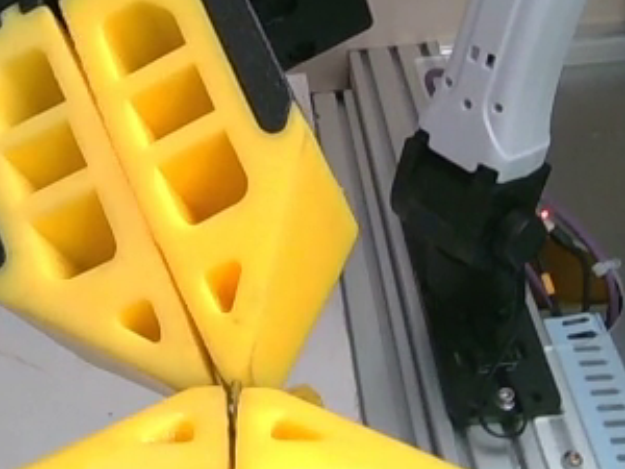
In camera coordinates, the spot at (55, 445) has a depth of 54.3 cm.
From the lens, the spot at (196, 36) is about 11.2 cm away.
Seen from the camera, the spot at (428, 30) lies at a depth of 81.5 cm.
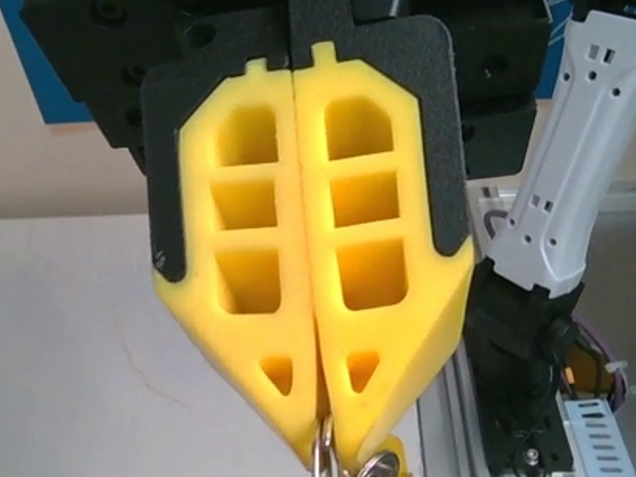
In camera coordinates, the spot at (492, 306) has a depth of 49.6 cm.
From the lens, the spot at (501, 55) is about 13.4 cm away.
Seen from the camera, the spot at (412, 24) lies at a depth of 10.2 cm.
